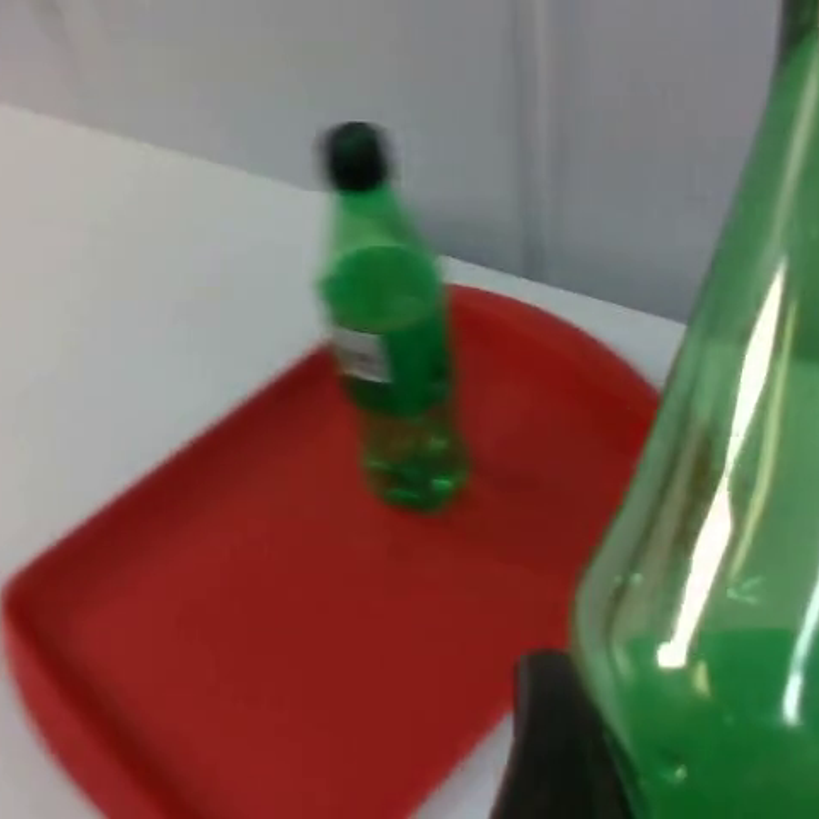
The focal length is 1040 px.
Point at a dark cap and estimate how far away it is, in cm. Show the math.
Pixel: (355, 154)
Edge pixels: (350, 122), (362, 192)
Apparent size = sqrt((362 - 350)^2 + (192 - 122)^2) = 71 px
Physical size: about 3.2 cm
Distance from the camera = focal length * physical size / apparent size = 1040 * 3.2 / 71 = 46.9 cm
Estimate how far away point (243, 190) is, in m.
0.836
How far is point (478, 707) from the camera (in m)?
0.525
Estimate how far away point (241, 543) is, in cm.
60.8
